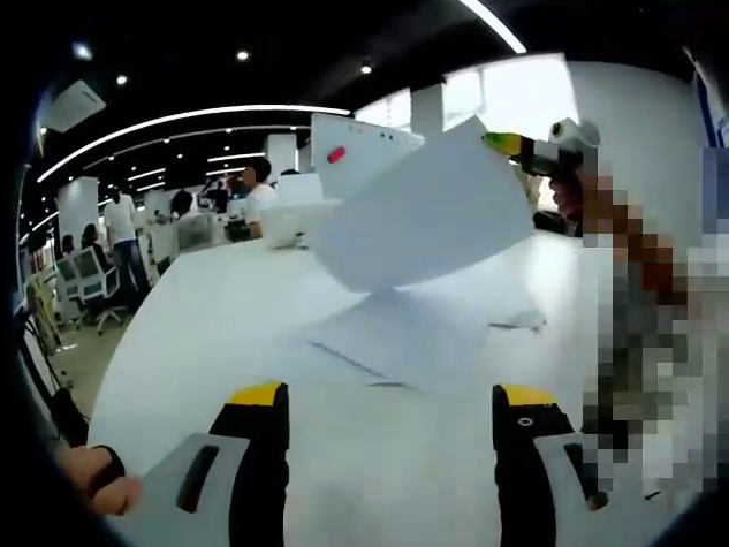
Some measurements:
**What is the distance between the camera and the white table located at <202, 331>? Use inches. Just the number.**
12.0

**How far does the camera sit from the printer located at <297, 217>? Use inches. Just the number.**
31.5

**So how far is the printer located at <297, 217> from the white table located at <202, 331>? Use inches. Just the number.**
22.4

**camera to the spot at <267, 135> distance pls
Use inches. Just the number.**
184.5

